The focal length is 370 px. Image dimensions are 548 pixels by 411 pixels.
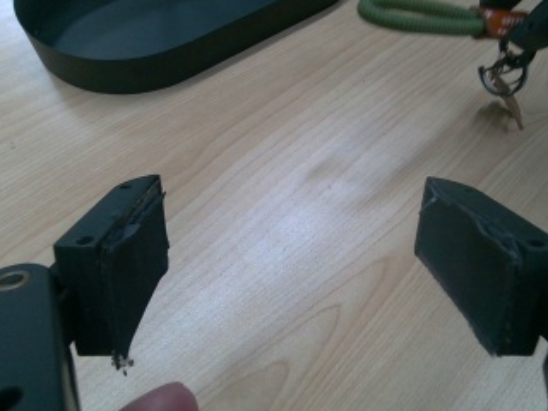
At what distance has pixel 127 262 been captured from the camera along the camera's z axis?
84 mm

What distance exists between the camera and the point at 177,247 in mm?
205

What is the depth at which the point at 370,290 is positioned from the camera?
0.654ft

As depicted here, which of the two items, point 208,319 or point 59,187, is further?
point 59,187

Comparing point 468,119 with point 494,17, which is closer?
point 494,17

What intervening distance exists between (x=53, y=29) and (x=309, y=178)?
9.15 inches

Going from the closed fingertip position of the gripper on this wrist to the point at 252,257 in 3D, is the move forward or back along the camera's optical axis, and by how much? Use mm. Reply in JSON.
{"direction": "forward", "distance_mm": 97}

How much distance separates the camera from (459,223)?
87 mm

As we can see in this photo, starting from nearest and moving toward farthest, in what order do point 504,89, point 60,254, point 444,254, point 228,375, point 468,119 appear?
point 60,254, point 444,254, point 228,375, point 504,89, point 468,119

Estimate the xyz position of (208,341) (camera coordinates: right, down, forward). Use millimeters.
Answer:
(-32, 67, 181)

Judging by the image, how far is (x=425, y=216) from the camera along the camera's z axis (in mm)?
101

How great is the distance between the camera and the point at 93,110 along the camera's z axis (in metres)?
0.249

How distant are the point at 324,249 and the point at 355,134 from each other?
89 millimetres

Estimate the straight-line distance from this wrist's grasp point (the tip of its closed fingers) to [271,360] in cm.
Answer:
10.7

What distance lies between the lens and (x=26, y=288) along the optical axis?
0.070 metres

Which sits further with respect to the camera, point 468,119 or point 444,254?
point 468,119

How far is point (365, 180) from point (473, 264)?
0.508 ft

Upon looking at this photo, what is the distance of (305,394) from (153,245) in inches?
4.56

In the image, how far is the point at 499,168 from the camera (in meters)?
0.246

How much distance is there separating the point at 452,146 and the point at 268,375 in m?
0.190

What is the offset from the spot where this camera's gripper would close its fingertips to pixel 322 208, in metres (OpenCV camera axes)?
(0.026, 0.006, 0.115)

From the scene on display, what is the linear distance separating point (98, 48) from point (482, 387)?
0.329 m

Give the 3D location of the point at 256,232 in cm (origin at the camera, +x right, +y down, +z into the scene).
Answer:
(-1.0, 1.5, 21.2)

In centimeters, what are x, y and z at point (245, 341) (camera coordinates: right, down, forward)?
(-1.4, 6.7, 18.2)

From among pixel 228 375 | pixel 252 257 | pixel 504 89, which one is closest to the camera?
pixel 228 375

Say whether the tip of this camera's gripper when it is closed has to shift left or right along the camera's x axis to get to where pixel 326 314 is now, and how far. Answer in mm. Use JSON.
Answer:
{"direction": "right", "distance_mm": 24}

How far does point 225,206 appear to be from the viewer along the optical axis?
219mm
